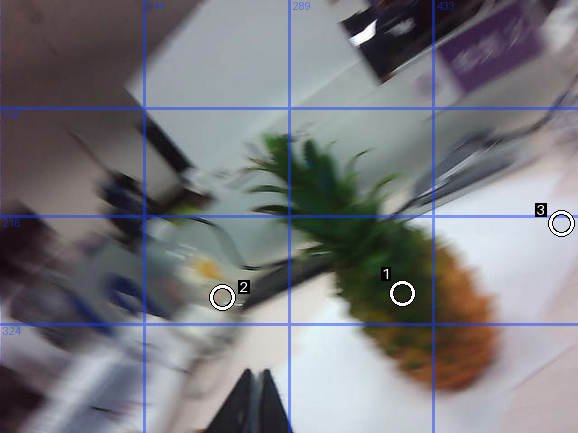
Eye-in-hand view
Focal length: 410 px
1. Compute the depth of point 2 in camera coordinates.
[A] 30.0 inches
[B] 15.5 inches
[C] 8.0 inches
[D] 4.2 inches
[A] 30.0 inches
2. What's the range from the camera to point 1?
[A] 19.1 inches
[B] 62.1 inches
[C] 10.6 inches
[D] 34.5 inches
[C] 10.6 inches
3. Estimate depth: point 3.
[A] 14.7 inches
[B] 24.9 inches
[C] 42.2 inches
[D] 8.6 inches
[A] 14.7 inches
